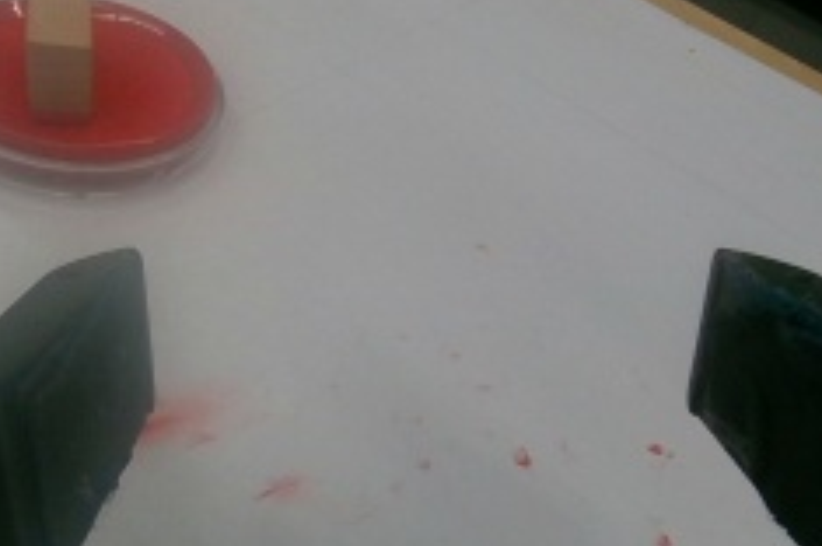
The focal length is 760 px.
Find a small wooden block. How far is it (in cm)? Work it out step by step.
Position in the image: (57, 36)
Edge pixels: (29, 45), (92, 45)
Size in pixels = 92 - 29 = 63 px
Real size ~ 1.4 cm
Distance = focal length * real size / size in pixels = 760 * 1.4 / 63 = 16.9 cm
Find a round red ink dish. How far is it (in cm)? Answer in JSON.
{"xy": [152, 89], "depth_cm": 21.4}
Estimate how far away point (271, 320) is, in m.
0.189
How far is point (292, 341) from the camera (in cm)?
18.6
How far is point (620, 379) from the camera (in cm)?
21.0
